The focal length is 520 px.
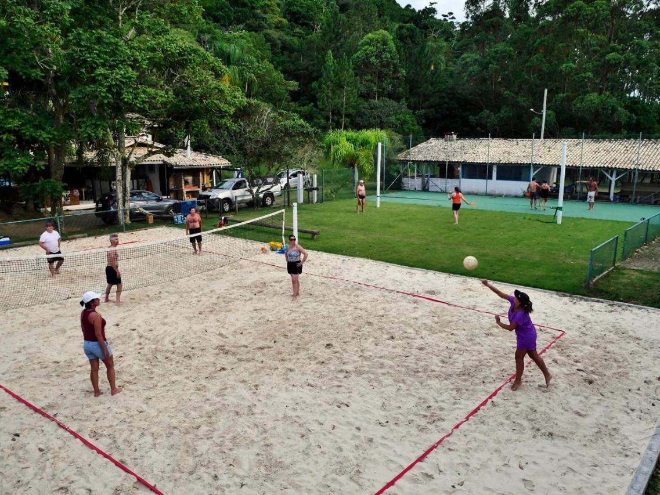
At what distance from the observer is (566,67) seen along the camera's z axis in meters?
47.0

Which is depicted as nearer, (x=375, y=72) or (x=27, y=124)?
(x=27, y=124)

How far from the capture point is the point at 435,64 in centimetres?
6138

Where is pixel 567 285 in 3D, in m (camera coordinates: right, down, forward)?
(6.45, 1.03, 13.92)

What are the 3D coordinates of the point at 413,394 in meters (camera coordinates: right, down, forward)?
(1.35, 2.38, 8.36)

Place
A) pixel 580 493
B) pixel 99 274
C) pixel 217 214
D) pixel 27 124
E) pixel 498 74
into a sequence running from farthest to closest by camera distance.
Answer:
pixel 498 74 > pixel 217 214 > pixel 27 124 > pixel 99 274 > pixel 580 493

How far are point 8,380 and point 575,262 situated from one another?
1535 cm

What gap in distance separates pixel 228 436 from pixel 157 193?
96.2 feet

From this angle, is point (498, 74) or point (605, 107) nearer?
point (605, 107)

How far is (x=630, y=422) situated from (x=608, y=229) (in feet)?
54.9

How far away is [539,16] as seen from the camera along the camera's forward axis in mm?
57006

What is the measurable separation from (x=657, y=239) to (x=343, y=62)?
38984mm

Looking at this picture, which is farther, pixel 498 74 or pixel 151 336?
pixel 498 74

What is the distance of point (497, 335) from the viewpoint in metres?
10.7

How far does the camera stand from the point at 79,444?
7.06 metres

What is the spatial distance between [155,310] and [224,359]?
3510mm

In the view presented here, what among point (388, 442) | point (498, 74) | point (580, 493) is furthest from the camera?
point (498, 74)

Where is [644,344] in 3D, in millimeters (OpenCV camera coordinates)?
(6268, 1935, 10196)

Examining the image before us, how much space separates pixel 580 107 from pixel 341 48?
26151 mm

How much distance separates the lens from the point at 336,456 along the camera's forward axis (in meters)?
6.74

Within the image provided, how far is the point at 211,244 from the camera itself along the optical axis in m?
19.9

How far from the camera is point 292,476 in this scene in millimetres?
6360

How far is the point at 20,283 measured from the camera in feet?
49.1
